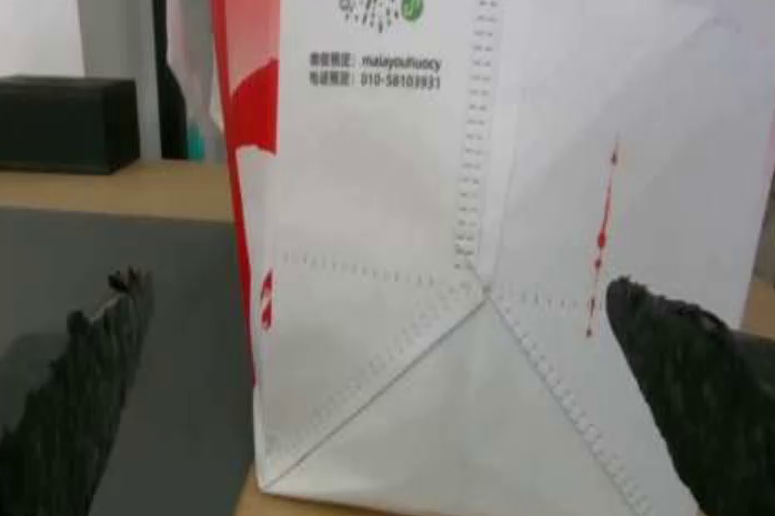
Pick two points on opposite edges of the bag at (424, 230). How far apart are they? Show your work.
Physical span: about 21.9 cm
Endpoints: (238, 230), (757, 230)
Span in the image = 757 - 238 = 519 px
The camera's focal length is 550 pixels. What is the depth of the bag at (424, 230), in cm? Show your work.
Depth = focal length * physical span / span in the image = 550 * 21.9 / 519 = 23.2 cm
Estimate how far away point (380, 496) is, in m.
0.26
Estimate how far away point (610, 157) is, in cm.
20.3
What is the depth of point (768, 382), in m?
0.08
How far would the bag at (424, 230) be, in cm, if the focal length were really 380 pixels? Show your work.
Depth = focal length * physical span / span in the image = 380 * 21.9 / 519 = 16.0 cm
